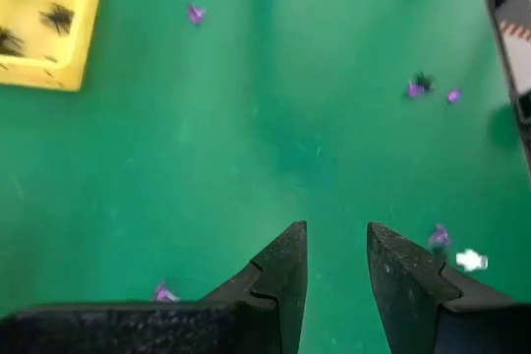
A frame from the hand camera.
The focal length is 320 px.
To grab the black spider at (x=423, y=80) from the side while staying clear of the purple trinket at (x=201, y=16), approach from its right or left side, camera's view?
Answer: Right.
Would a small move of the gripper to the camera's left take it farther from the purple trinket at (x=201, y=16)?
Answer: No.
